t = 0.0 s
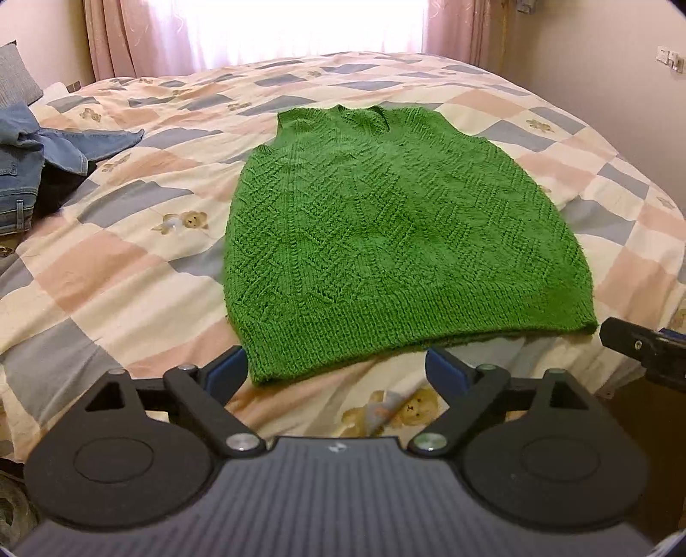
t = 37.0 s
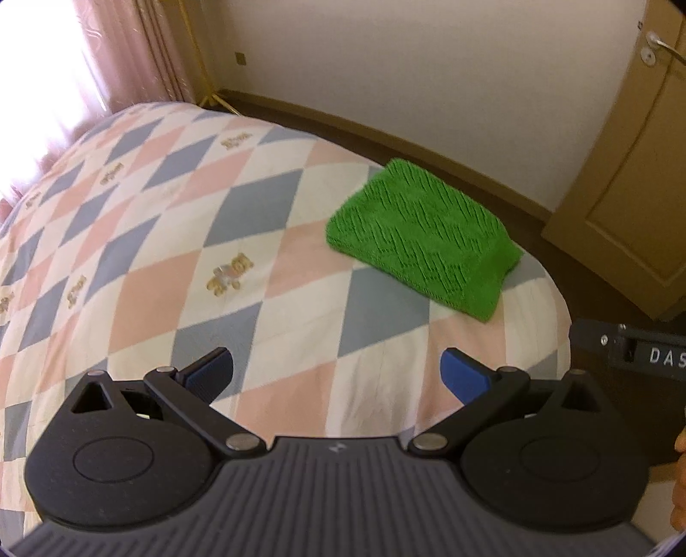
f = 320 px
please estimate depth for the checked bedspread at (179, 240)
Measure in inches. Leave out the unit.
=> 19.6
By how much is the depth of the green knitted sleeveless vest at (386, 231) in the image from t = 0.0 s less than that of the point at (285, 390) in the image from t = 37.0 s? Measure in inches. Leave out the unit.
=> 3.1
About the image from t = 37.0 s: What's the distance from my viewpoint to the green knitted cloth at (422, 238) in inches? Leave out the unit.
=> 19.3
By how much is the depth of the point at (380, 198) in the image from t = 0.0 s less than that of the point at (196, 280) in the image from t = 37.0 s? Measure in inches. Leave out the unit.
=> 4.9
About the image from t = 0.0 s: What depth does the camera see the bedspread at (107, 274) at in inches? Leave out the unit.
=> 11.6
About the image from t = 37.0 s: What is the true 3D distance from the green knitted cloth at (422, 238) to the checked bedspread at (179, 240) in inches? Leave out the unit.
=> 16.0
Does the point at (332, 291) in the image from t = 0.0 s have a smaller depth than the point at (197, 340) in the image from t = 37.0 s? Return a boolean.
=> true
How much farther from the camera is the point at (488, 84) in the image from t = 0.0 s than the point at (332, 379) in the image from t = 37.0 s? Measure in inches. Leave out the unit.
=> 18.5
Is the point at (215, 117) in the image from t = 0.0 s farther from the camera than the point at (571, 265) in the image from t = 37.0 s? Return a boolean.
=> false
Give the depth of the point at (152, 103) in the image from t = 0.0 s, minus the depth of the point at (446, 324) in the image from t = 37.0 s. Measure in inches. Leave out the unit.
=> 14.9
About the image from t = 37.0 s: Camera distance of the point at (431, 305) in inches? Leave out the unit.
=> 17.8
